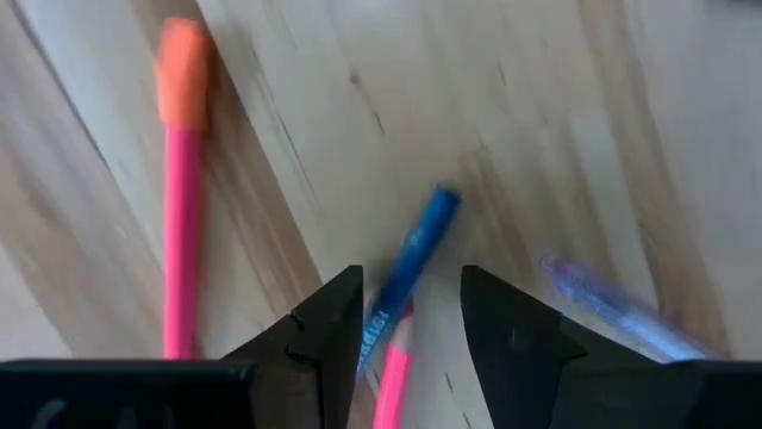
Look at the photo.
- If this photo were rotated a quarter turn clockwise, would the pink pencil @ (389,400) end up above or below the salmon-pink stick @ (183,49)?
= below
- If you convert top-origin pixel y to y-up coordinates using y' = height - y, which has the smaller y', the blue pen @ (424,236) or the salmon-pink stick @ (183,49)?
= the blue pen
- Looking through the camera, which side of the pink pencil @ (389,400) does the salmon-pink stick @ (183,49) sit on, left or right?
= left
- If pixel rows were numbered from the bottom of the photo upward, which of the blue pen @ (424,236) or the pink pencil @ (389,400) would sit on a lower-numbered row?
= the pink pencil
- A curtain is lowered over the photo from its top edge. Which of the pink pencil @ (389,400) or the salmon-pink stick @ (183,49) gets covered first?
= the salmon-pink stick
